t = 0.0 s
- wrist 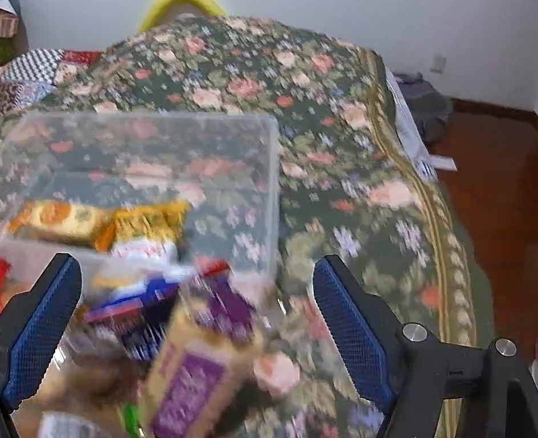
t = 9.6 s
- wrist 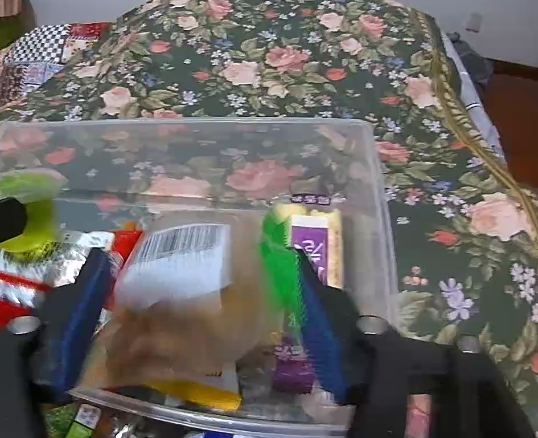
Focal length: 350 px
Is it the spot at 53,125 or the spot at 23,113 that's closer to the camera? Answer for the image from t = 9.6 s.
Measured from the camera, the closer of the spot at 53,125 and the spot at 23,113 is the spot at 53,125.

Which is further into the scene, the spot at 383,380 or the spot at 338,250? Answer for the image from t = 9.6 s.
Given the spot at 383,380 and the spot at 338,250, the farther one from the lens is the spot at 338,250.

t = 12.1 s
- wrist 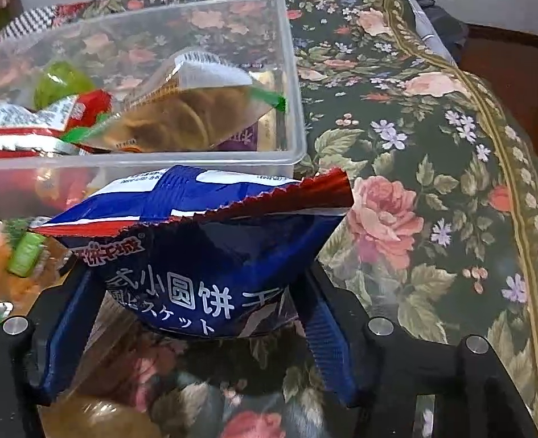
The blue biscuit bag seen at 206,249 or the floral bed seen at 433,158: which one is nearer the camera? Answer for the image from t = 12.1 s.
When the blue biscuit bag seen at 206,249 and the floral bed seen at 433,158 are compared by distance to the camera, the closer is the blue biscuit bag.

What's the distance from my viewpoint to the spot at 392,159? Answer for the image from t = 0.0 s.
The spot at 392,159 lies at roughly 44.1 cm from the camera.

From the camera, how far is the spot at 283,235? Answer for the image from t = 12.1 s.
The spot at 283,235 has a depth from the camera of 8.7 cm.

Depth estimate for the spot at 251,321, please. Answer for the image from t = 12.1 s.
Along the camera's viewing axis, the spot at 251,321 is 10.6 cm out.

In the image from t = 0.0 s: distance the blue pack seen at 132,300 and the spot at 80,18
The straight-line distance between the blue pack seen at 132,300 and the spot at 80,18 is 172.8 cm.

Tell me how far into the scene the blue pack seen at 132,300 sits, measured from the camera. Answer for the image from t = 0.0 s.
The camera depth at the blue pack seen at 132,300 is 17.9 cm.

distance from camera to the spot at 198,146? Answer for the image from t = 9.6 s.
The distance between the camera and the spot at 198,146 comes out to 20.7 cm.

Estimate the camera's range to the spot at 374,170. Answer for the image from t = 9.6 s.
The spot at 374,170 appears at a camera distance of 17.4 cm.

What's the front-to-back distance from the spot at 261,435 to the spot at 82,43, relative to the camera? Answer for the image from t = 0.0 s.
The offset in depth of the spot at 82,43 relative to the spot at 261,435 is 122.5 cm.

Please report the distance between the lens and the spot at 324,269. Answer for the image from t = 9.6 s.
The spot at 324,269 is at a depth of 19.6 cm.

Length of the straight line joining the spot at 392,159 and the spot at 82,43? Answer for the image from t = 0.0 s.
In the real scene, the spot at 392,159 and the spot at 82,43 are separated by 166.0 cm, point to point.

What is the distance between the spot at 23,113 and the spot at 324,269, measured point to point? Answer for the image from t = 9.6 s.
From the spot at 23,113 to the spot at 324,269 it is 37.8 cm.

